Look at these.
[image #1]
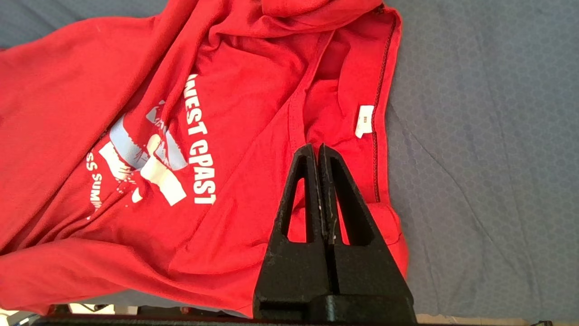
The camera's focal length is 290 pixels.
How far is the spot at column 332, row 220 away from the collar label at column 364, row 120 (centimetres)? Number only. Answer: 19.8
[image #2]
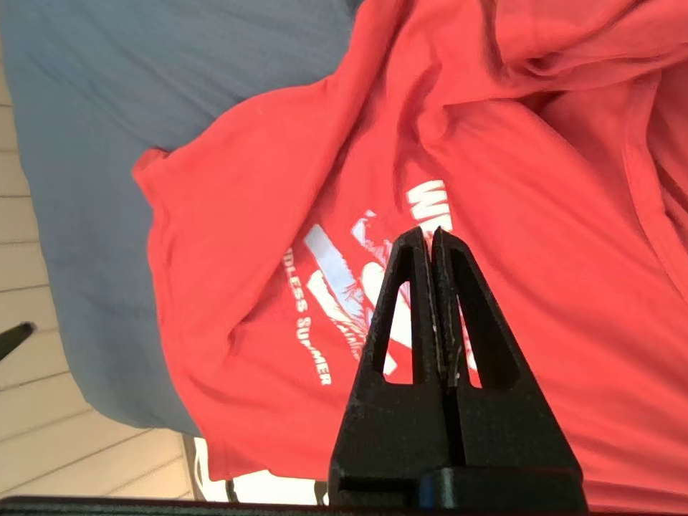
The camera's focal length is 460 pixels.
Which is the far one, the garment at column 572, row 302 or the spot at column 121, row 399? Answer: spot at column 121, row 399
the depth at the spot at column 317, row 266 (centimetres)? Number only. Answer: 37.2
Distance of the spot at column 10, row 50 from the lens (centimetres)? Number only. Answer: 71.7
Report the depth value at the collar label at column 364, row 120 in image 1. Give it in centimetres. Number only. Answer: 27.3
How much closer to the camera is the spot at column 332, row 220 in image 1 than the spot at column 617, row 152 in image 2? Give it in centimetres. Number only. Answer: 13.0
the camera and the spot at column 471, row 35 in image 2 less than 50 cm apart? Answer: yes
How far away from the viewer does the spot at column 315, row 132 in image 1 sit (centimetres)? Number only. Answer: 27.7
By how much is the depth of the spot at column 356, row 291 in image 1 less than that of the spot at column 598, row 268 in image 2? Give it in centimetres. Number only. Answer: 16.4
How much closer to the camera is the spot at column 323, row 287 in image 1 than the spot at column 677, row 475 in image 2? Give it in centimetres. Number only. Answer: 15.6
